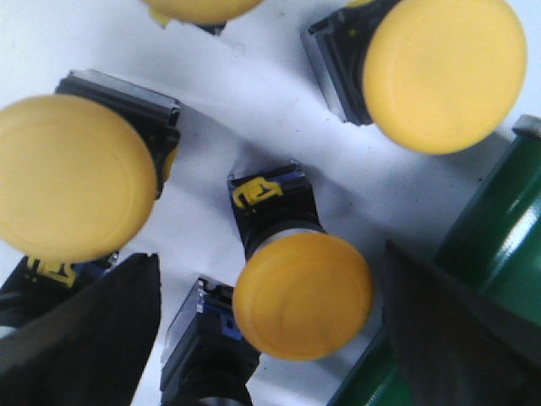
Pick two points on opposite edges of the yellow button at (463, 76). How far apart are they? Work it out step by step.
Physical span ≈ 3.7 cm
Opposite edges: (363, 76), (523, 76)
Span in the image = 523 − 363 = 160 px
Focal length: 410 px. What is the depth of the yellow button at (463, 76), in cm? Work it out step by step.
Distance = focal length × physical span / span in the image = 410 × 3.7 / 160 = 9.5 cm
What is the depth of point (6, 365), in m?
0.061
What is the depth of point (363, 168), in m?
0.181
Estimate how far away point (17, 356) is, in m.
0.064
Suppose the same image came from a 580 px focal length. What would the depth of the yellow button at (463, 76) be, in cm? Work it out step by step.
Distance = focal length × physical span / span in the image = 580 × 3.7 / 160 = 13.4 cm
